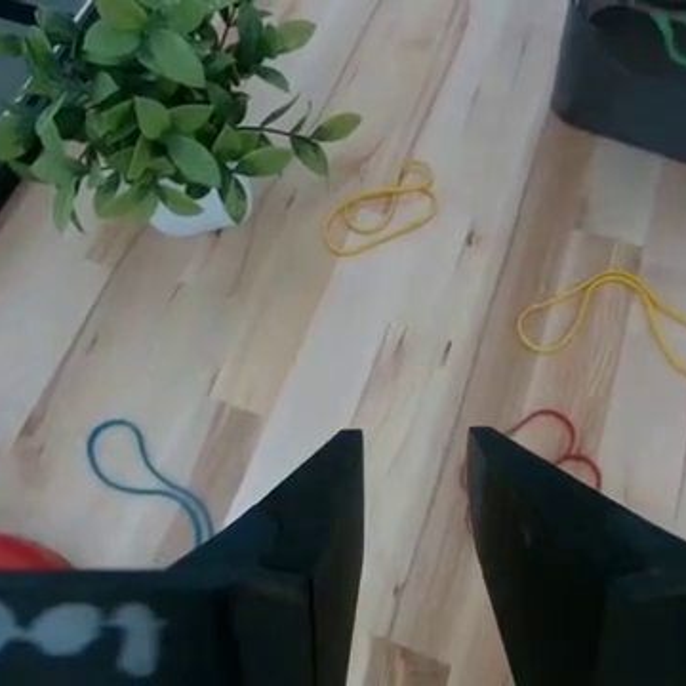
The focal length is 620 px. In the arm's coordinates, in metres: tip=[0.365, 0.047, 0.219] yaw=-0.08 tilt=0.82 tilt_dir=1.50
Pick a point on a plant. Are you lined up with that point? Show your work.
Plant: at (151, 60)
Going straight down, the gripper lands at: (391, 590)
Gap right in the picture ≈ -0.098 m
Gap up in the picture ≈ 0.189 m
Picture right, in the arm's axes = (cos(yaw), sin(yaw)) = (cos(-0.08), sin(-0.08)) = (0.997, -0.080)
Picture up, in the arm's axes = (-sin(yaw), cos(yaw)) = (0.080, 0.997)
Move = gap right × picture right + gap up × picture up = -0.098 × (0.997, -0.080) + 0.189 × (0.080, 0.997) = (-0.083, 0.196) m
Goal = tip + move = (0.365, 0.047) + (-0.083, 0.196) = (0.282, 0.243) m
Length of the move = √((-0.083)² + 0.196²) = 0.213 m
Lined up (within 0.02 m)? 0.213 ≥ 0.02, so no
